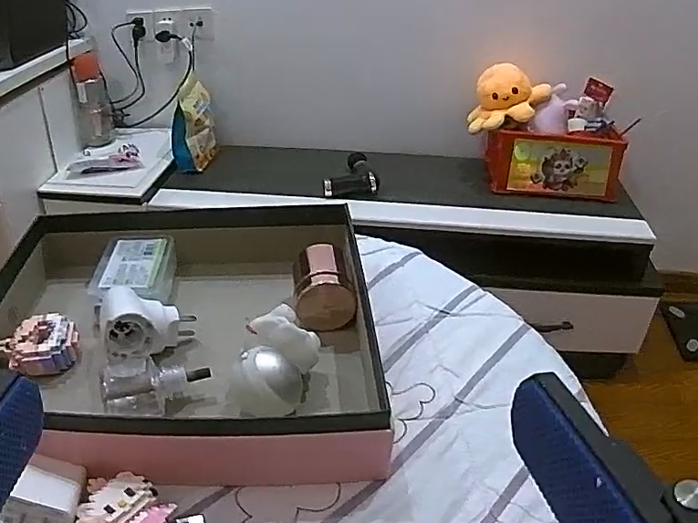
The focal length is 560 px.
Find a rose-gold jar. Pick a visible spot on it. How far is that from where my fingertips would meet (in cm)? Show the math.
Where the fingertips would meet: at (277, 373), depth ≈ 12.9 cm
Rose-gold jar: at (328, 287), depth ≈ 39.6 cm
Ahead = object depth − fingertip depth = 39.6 − 12.9 = 26.7 cm
Right of the fingertips ≈ 3.8 cm
Down from the fingertips ≈ 1.3 cm
Straight-line distance = √(ahead² + right² + down²) = √(26.7² + 3.8² + 1.3²) = 27.0 cm
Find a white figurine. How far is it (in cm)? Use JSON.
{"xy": [289, 329], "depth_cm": 34.6}
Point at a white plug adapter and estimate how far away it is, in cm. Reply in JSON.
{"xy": [132, 315], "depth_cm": 35.9}
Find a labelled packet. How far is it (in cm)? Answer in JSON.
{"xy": [137, 265], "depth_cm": 44.6}
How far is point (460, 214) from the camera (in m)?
1.170
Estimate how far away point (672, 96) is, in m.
1.219
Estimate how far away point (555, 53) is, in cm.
125.9
